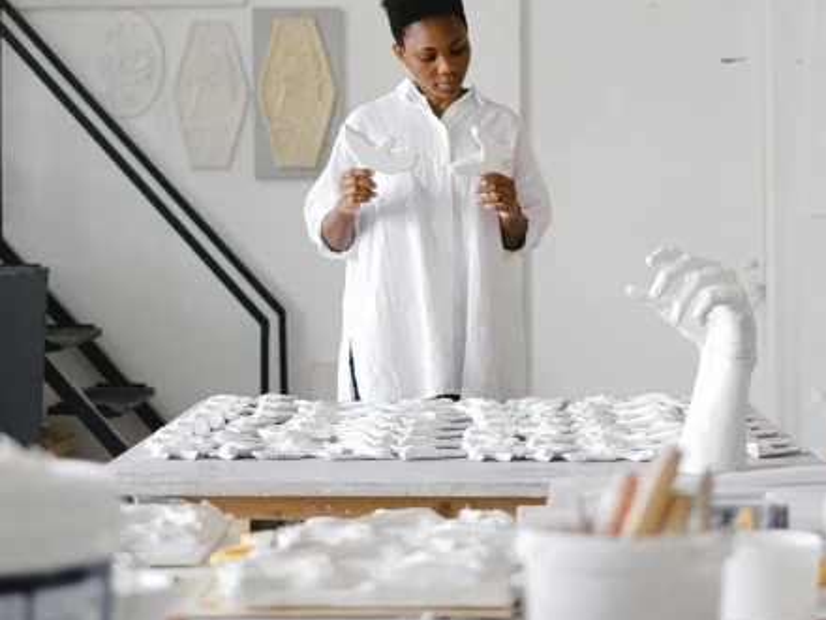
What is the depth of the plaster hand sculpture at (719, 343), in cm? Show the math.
Edge pixels: (674, 249), (742, 469)
Physical span ≈ 33.6 cm
Apparent span = √((742 - 674)² + (469 - 249)²) = 230 px
Focal length ≈ 1600 px
Distance = focal length · physical span / apparent span = 1600 · 33.6 / 230 = 233.7 cm
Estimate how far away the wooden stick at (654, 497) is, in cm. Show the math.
Edge pixels: (671, 447), (639, 537)
Physical span ≈ 7.4 cm
Apparent span = √((671 - 639)² + (537 - 447)²) = 96 px
Distance = focal length · physical span / apparent span = 1600 · 7.4 / 96 = 123.3 cm
